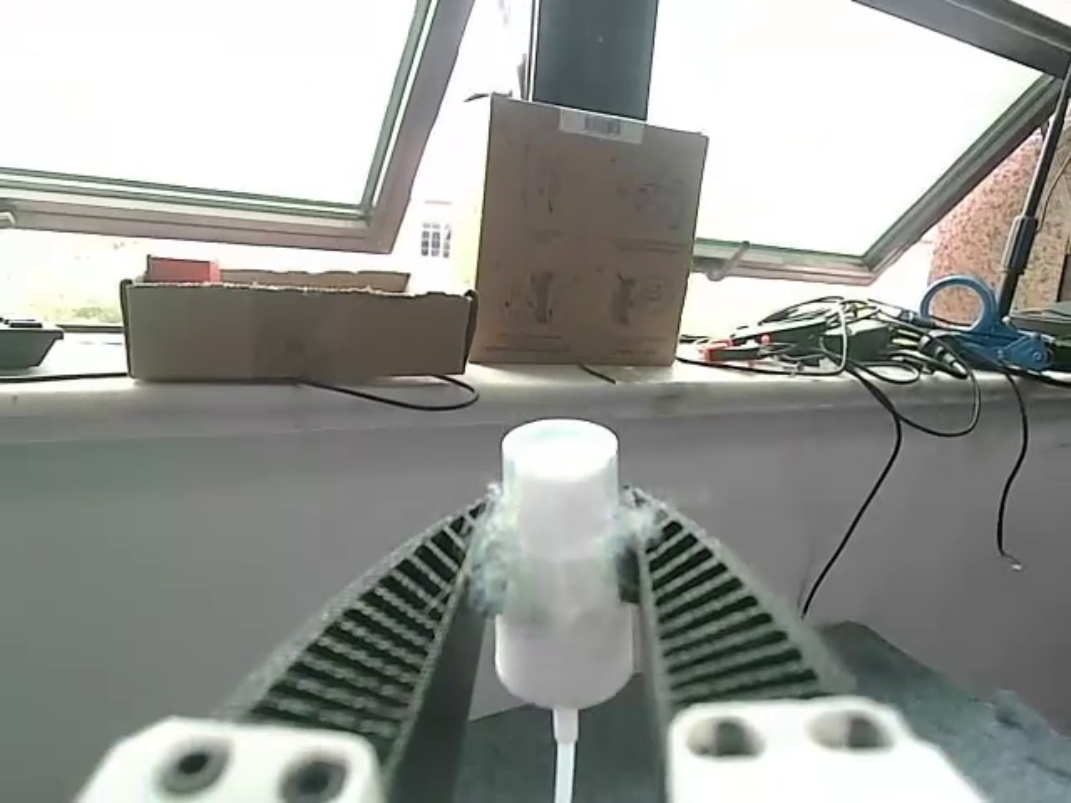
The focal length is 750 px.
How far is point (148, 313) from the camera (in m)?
0.380
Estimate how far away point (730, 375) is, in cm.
65.1
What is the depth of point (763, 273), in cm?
114.1
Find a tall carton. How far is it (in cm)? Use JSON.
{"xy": [586, 235], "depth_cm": 57.1}
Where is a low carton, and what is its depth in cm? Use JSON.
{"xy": [293, 332], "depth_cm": 41.1}
